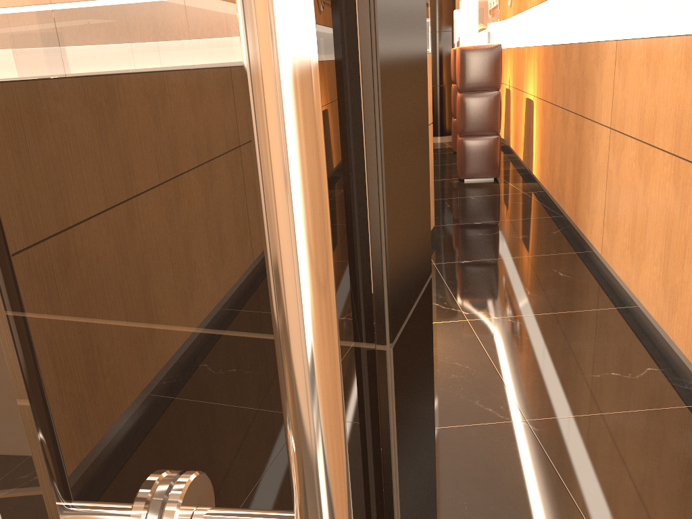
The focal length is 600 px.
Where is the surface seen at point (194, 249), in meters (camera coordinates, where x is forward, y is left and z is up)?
(0.29, 0.07, 0.00)

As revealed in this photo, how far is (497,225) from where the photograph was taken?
519 centimetres

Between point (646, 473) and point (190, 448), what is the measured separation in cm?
224

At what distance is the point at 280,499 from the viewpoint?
43cm

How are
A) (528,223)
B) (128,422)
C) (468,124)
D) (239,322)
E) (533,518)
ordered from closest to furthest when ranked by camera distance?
(128,422)
(239,322)
(533,518)
(528,223)
(468,124)

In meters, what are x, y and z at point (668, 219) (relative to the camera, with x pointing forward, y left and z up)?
(2.81, -1.51, 0.19)

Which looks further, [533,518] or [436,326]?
[436,326]

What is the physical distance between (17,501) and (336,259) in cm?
53

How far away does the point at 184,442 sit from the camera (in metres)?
0.27

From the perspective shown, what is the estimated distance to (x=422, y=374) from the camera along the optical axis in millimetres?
1399

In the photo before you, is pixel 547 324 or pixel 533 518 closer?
pixel 533 518

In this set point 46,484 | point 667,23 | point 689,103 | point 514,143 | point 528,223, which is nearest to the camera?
point 46,484

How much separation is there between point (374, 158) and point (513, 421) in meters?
1.78

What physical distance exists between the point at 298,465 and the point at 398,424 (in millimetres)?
994

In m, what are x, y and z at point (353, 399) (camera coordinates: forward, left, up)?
(0.81, -0.01, -0.19)

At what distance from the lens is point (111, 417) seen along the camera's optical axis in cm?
21

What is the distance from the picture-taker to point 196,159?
0.29 m

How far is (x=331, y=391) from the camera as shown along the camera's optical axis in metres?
0.22

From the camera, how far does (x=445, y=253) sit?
4.55 m

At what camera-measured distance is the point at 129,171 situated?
227 millimetres

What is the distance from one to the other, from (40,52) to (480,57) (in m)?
6.86

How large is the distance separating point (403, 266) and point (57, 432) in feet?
3.31

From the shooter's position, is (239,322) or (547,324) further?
(547,324)
